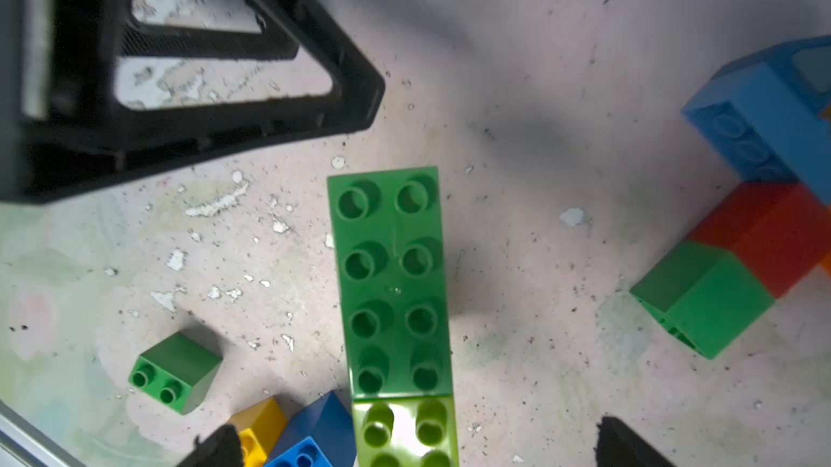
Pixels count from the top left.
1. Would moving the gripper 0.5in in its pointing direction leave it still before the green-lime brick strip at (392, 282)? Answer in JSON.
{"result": true}
